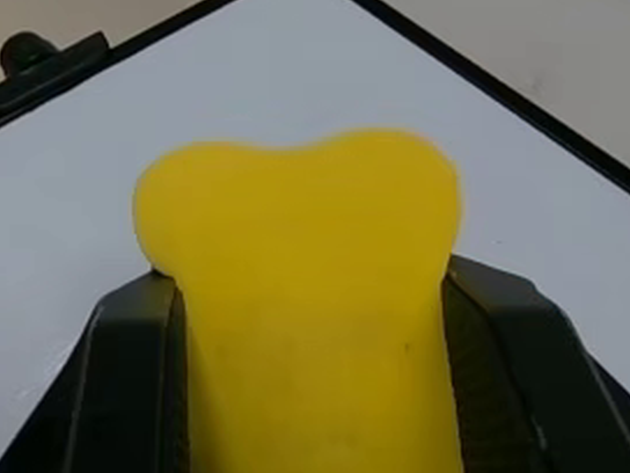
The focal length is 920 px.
Prompt: Estimate the depth separation of the spot at 357,33 relative to the spot at 545,177. I need it in centimeters. No need to be exact.
Response: 3 cm

Prompt: Now determine: the spot at 383,330 or the spot at 56,70, which is farther from the camera?
A. the spot at 56,70 B. the spot at 383,330
Response: A.

Prompt: What's the distance from my viewpoint to the spot at 524,467?
A. 14 cm B. 7 cm
Response: B.

Prompt: What is the true 3D distance from the spot at 357,33 to the spot at 56,70?
A. 15 cm B. 7 cm
Response: B.

